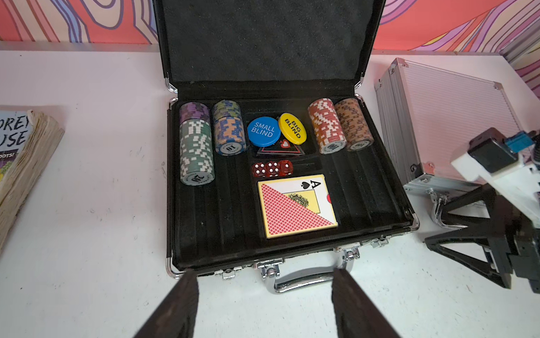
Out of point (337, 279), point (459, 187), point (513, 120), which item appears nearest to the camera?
point (337, 279)

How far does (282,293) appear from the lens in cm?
27.8

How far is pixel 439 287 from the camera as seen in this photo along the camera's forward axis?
1.055ft

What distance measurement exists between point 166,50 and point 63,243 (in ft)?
0.772

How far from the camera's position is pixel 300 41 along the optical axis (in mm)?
327

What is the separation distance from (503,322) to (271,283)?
1.002 feet

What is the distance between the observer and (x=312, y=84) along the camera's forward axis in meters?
0.362

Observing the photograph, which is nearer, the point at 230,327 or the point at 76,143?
the point at 230,327

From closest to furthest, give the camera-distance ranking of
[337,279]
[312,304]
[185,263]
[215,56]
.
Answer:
1. [337,279]
2. [185,263]
3. [312,304]
4. [215,56]

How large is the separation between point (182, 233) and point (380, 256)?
0.821 ft

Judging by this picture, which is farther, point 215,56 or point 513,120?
point 513,120

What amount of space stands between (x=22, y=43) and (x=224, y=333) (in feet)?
1.626

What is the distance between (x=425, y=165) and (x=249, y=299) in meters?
0.275

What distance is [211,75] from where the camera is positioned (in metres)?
0.320

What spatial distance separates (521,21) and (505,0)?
0.114 m

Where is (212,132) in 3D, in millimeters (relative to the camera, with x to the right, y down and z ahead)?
(-77, -46, 312)

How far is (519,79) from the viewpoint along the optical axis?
22.07 inches

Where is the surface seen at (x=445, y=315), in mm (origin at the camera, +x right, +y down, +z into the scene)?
(214, 166, 309)

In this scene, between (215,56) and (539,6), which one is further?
(539,6)

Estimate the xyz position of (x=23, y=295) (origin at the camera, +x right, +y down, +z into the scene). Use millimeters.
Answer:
(-239, 115, 227)

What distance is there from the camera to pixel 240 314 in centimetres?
26.2

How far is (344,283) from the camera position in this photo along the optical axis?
0.087m

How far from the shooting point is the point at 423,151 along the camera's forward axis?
333 millimetres
